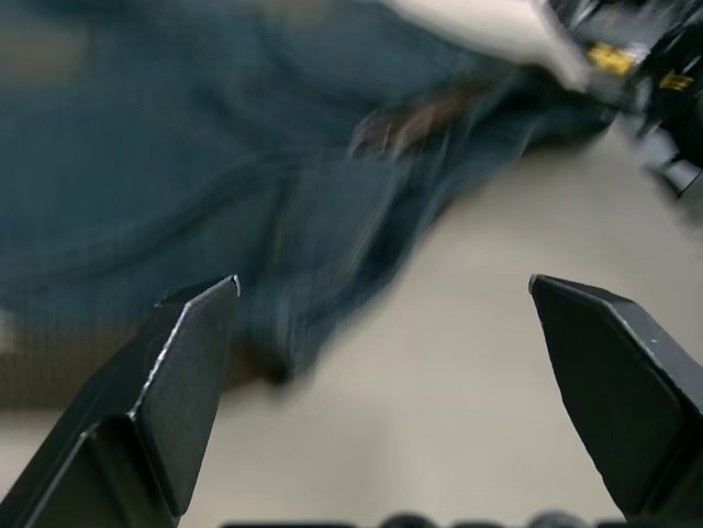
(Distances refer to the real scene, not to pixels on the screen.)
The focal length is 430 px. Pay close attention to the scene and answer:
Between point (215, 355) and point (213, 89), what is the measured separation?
0.666 feet

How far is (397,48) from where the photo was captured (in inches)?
12.72

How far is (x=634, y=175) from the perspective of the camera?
0.336m

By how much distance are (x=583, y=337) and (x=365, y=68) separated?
261 mm

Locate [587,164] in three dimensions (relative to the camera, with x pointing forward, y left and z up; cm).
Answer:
(33.0, -18.2, 7.2)

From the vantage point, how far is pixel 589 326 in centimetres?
7.9

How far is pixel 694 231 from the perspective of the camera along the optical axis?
29.8 cm

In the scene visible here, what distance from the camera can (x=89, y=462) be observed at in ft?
0.177

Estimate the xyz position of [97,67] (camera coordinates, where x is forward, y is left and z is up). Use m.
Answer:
(0.242, 0.141, 0.106)

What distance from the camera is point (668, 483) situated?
6.2 centimetres

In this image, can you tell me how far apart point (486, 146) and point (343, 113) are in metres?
0.093

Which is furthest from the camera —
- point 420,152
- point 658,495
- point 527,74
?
point 527,74

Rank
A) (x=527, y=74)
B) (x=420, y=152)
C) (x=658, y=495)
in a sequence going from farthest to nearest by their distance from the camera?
(x=527, y=74) > (x=420, y=152) > (x=658, y=495)

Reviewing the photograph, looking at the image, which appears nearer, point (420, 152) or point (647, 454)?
point (647, 454)

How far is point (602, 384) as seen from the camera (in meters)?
0.075

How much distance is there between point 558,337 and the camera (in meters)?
0.091

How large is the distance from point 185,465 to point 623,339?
2.92 inches

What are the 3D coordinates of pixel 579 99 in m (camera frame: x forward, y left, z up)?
(0.338, -0.180, 0.124)

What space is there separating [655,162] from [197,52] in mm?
355

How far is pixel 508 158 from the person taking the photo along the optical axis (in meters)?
0.281

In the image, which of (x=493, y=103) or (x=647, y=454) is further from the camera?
(x=493, y=103)
